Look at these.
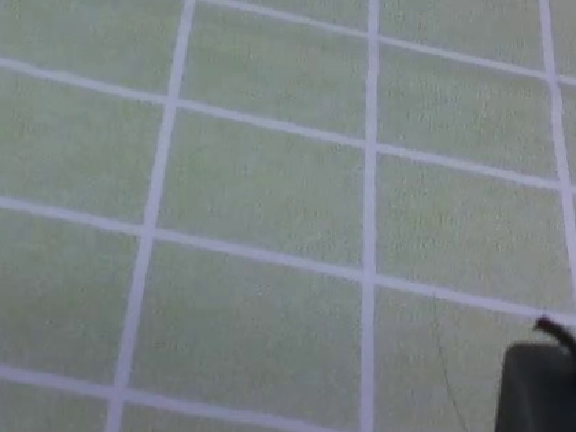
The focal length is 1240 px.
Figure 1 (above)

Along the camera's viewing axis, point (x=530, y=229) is 298 mm out.
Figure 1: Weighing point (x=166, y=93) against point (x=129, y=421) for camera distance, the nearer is point (x=129, y=421).
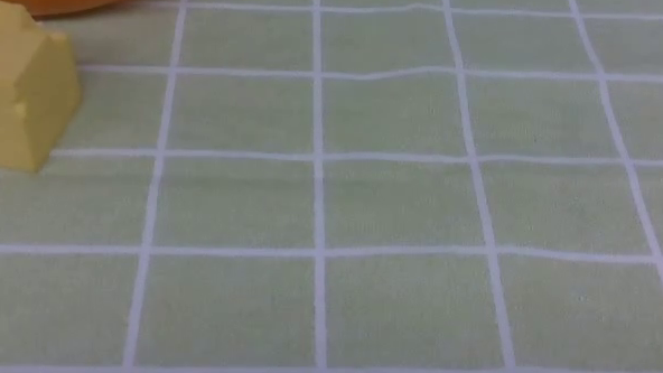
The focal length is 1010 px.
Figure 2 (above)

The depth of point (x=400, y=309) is 278 mm.
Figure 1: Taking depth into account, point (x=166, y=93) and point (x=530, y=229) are 92 mm apart.
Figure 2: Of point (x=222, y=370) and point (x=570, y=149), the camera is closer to point (x=222, y=370).
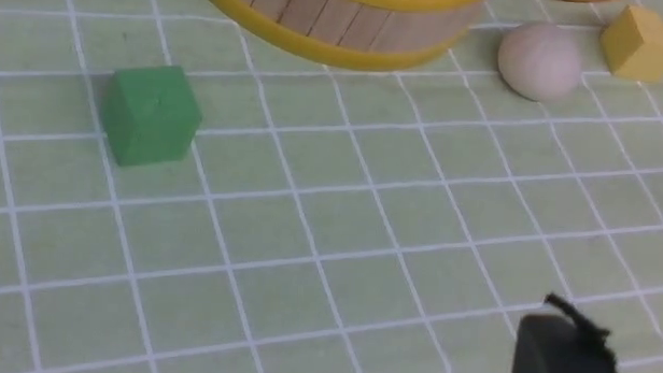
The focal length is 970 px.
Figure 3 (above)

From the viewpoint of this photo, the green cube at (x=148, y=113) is 469 mm away.
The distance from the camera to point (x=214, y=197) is 502 mm.
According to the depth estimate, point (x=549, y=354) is 106 mm from the camera.
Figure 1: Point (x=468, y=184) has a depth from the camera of 302 mm.
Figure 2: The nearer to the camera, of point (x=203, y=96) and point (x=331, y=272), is point (x=331, y=272).
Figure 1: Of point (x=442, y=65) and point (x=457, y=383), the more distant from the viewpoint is point (x=442, y=65).
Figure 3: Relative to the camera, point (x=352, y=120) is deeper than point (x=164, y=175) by 82 mm.
